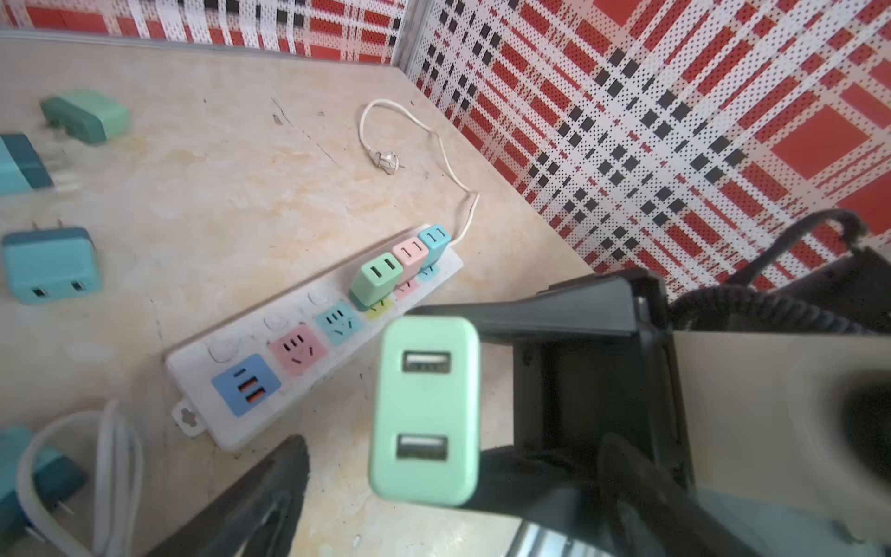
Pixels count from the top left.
### Leaving out the nearer of the teal plug seen at 425,430 and the white power strip to the camera, is the white power strip the one left?
(A) yes (B) no
A

### Using screen coordinates where y increases downward, is the dy needed to move a cursor from the mint green plug seen at 378,275 to the teal plug seen at 425,430 positive or negative?
(A) positive (B) negative
A

### If detections are sorted by top-left-origin y in descending order, which comes first, the teal plug seen at 425,430 or the mint green plug seen at 378,275?
(A) the teal plug (B) the mint green plug
A

### Would a gripper starting at the right edge of the image have less or more risk of hitting the white power strip than one at the left edge?
(A) more (B) less
B

### If the gripper shifted slightly right, as seen from its camera, would its distance to the mint green plug seen at 378,275 become smaller or larger?
(A) smaller (B) larger
B

